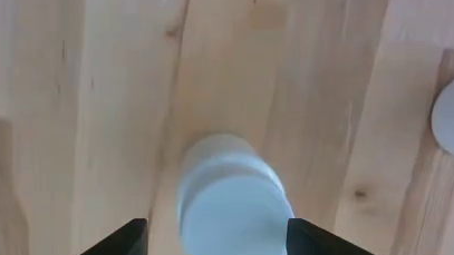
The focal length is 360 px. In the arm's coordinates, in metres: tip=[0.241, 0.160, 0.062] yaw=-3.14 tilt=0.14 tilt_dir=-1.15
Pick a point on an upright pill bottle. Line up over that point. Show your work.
Upright pill bottle: pixel (229, 207)
Spot straight below the gripper: (225, 240)
Error right in the image ~ 0.000 m
Error up in the image ~ 0.011 m
Image right, in the arm's axes = (cos(yaw), sin(yaw)) = (cos(-3.14), sin(-3.14)) = (-1.000, -0.002)
Image up, in the arm's axes = (-sin(yaw), cos(yaw)) = (0.002, -1.000)
Move = error right * image right + error up * image up = 0.000 * (-1.000, -0.002) + 0.011 * (0.002, -1.000) = (0.000, -0.011) m
New position = tip + move = (0.241, 0.160) + (0.000, -0.011) = (0.241, 0.149) m
Length of the move = sqrt(0.000**2 + (-0.011)**2) = 0.011 m
Lined up to begin with (within 0.02 m)? 0.011 < 0.02, so yes
